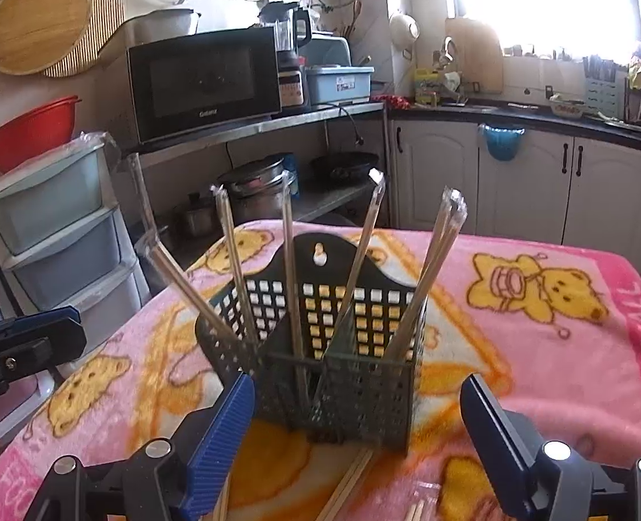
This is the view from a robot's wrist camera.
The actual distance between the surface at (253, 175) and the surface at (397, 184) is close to 0.9 meters.
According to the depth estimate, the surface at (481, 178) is 1.4 meters from the camera.
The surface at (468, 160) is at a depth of 1.4 meters.
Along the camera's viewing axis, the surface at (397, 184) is 1.7 meters out.
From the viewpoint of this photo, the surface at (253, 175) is 1.0 meters away.
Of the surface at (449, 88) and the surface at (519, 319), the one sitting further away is the surface at (449, 88).
